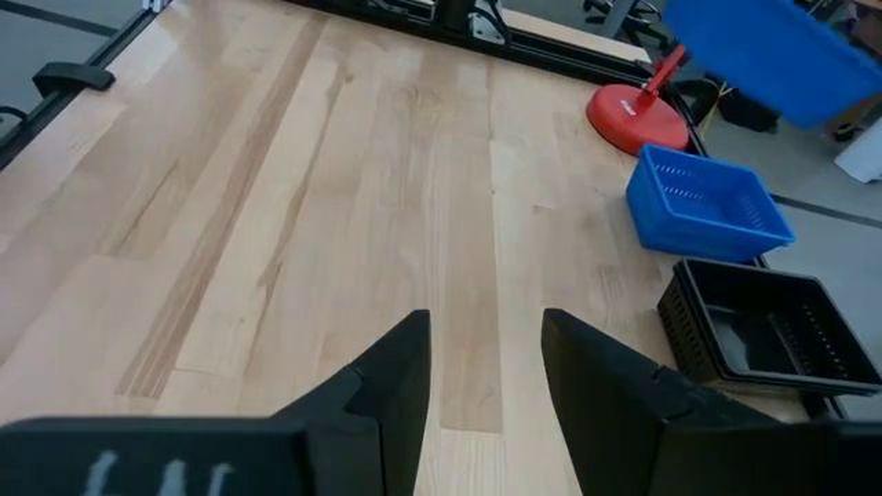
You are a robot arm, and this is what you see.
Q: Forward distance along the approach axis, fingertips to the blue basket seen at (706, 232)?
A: Still 336 mm.
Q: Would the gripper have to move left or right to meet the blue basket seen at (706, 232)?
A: The blue basket seen at (706, 232)? right.
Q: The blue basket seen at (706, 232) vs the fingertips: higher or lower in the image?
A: In the image, the blue basket seen at (706, 232) appears higher than the fingertips.
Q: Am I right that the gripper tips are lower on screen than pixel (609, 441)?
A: No.
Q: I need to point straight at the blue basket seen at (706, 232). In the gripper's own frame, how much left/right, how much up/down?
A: Shift 257 mm to the right and 86 mm down.
